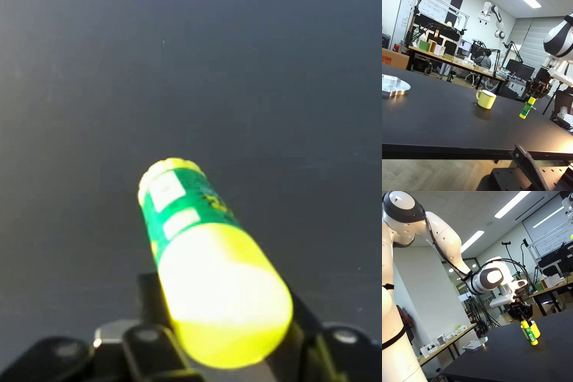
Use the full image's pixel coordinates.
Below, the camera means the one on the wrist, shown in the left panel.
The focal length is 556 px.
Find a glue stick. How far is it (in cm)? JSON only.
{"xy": [215, 263], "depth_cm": 13.5}
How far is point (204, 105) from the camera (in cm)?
29.7
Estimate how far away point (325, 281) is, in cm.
34.2
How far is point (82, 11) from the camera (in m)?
0.276
